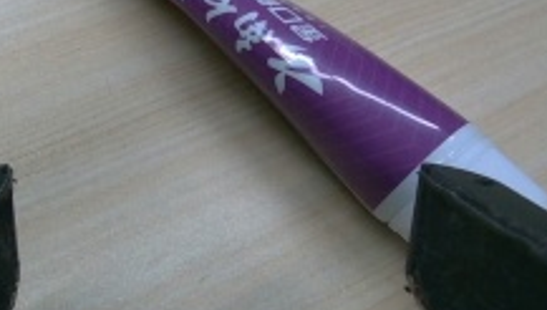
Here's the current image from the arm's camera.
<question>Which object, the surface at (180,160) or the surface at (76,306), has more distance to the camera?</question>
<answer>the surface at (180,160)</answer>
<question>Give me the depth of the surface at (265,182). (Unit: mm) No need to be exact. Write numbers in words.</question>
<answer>one hundred forty-five millimetres</answer>
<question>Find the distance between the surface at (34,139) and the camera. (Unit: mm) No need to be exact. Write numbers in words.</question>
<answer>one hundred thirty-six millimetres</answer>
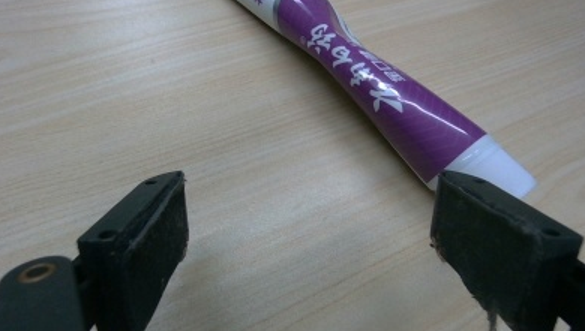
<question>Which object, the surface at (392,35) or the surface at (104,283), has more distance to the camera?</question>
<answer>the surface at (392,35)</answer>
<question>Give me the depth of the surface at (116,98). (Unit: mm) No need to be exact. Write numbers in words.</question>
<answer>one hundred forty-seven millimetres</answer>
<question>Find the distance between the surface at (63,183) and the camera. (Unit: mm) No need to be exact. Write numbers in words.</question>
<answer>one hundred twenty-five millimetres</answer>
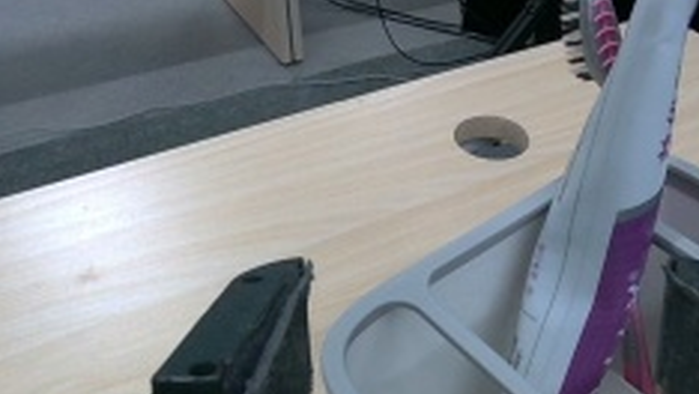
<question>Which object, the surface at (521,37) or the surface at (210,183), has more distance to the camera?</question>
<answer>the surface at (521,37)</answer>
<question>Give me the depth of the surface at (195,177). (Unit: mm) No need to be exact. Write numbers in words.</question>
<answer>four hundred four millimetres</answer>
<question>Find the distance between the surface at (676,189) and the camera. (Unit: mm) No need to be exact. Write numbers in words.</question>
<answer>two hundred nineteen millimetres</answer>
